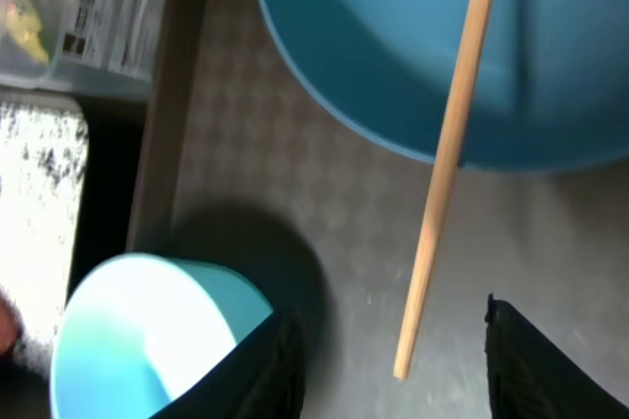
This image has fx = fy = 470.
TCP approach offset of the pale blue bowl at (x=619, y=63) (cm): 10.0
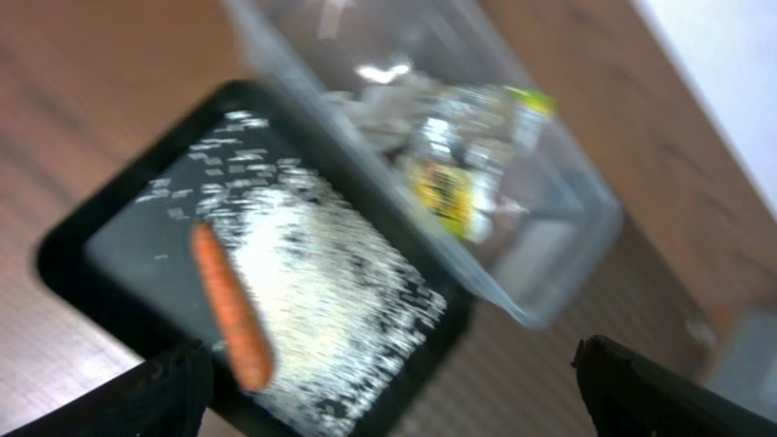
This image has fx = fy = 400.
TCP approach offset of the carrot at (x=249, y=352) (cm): 14.2
